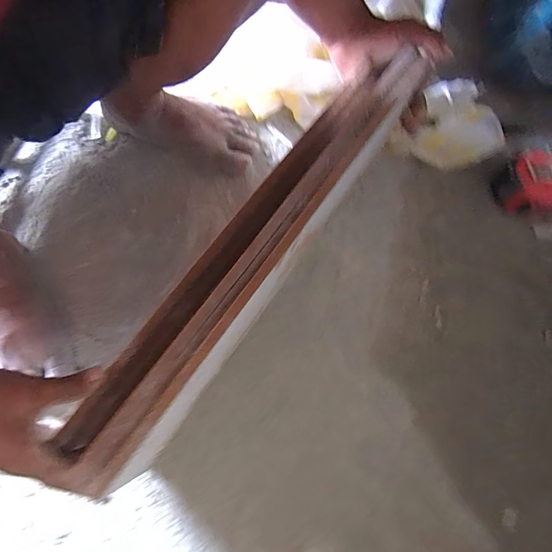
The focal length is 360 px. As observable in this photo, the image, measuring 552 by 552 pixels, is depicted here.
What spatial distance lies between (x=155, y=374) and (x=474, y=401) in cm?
33.7

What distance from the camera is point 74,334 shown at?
407 millimetres

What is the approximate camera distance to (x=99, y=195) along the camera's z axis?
47.3 centimetres

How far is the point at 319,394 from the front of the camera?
0.411 metres

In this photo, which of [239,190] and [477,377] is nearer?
[477,377]

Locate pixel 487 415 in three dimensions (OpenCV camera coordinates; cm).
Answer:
(21.7, 14.5, 40.7)

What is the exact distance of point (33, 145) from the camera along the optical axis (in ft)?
1.627

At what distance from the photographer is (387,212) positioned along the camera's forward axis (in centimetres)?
49.2

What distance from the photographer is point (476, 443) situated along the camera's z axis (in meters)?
0.397

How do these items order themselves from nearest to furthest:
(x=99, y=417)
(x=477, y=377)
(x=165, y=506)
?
(x=99, y=417) < (x=165, y=506) < (x=477, y=377)

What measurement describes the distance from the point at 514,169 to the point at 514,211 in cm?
5.3

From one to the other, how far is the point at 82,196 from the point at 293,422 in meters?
0.396

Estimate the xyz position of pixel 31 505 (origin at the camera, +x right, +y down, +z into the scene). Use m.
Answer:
(-0.254, 0.236, 0.353)

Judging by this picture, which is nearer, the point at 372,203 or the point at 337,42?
the point at 337,42

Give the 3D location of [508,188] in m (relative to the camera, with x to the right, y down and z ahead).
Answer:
(0.291, -0.113, 0.497)

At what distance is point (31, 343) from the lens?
0.373 meters

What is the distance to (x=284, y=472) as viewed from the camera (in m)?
0.380

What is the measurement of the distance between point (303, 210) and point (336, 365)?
0.192m

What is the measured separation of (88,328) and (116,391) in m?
0.154

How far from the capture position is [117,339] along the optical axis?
41.1cm

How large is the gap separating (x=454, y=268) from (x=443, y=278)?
2.4 cm

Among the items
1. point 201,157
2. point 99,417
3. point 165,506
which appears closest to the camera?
point 99,417
